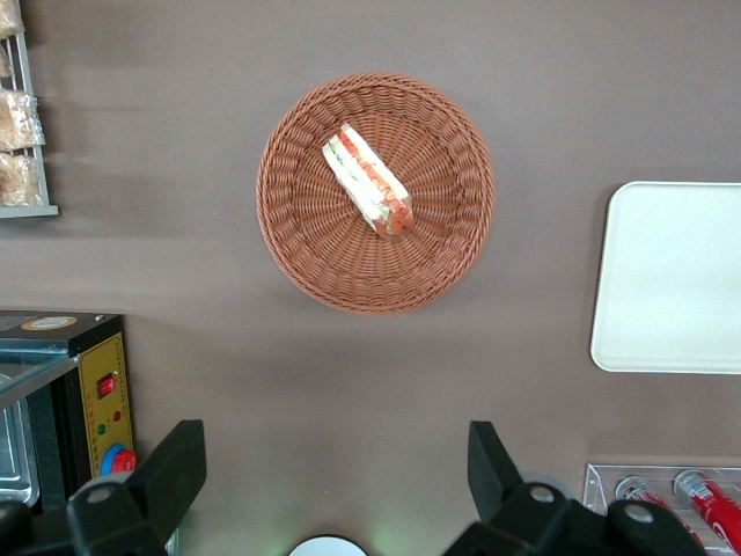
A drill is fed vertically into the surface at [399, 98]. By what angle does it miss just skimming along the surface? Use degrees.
Roughly 28 deg
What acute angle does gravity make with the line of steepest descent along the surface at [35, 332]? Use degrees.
Roughly 2 deg
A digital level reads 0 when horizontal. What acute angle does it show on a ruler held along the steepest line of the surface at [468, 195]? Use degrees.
Roughly 58 deg
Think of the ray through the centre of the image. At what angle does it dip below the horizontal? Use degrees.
Roughly 79 deg
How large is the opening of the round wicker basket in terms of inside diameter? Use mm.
Roughly 273 mm
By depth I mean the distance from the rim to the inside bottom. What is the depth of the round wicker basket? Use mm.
Roughly 51 mm
